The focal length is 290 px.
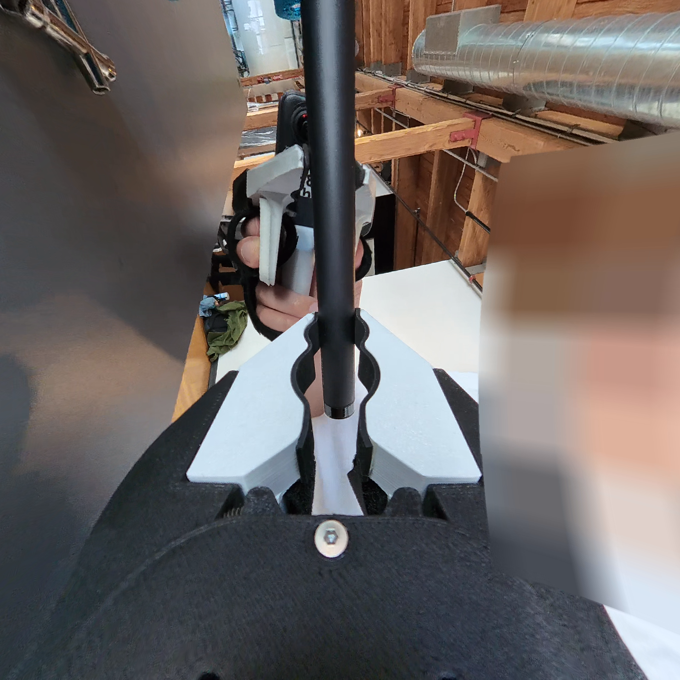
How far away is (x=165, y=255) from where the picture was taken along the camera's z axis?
0.148m

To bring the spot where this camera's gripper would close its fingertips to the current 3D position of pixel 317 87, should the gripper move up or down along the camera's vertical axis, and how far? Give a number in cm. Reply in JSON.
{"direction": "up", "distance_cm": 6.6}

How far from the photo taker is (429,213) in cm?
433.5

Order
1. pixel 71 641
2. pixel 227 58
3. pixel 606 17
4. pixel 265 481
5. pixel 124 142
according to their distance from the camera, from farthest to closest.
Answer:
pixel 606 17 > pixel 227 58 > pixel 124 142 > pixel 265 481 > pixel 71 641

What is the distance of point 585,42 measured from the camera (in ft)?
4.821

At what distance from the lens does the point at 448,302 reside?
121.08 inches

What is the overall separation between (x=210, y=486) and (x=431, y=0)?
18.691 feet

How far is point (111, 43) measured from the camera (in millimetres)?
140

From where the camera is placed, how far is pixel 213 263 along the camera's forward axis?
132.37 inches

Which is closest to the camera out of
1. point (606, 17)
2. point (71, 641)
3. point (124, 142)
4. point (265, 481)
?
point (71, 641)

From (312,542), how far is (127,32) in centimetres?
25.9

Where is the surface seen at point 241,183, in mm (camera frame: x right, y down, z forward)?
(-54, -86, 157)

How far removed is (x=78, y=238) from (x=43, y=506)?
7.8 centimetres

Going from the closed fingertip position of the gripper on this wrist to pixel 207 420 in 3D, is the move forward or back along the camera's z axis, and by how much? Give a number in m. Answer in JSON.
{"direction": "back", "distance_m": 0.075}

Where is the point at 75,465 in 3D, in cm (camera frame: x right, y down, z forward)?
(-7.0, 3.3, 7.5)

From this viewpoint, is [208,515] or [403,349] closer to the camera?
[208,515]

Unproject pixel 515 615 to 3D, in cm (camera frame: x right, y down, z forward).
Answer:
(2.6, 4.0, 4.2)

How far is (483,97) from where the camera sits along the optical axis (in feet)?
9.548

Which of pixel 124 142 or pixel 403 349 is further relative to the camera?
pixel 124 142

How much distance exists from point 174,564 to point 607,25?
97.58 inches

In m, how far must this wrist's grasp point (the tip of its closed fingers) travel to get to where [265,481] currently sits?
0.100

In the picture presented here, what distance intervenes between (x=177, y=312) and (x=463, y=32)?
11.461 ft

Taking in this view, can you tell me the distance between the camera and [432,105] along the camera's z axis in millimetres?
3175

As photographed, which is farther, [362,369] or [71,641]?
[362,369]

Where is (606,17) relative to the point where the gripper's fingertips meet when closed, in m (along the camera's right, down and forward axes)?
(1.339, -1.609, 1.282)

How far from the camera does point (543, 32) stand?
1.695 meters

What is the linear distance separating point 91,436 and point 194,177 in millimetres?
210
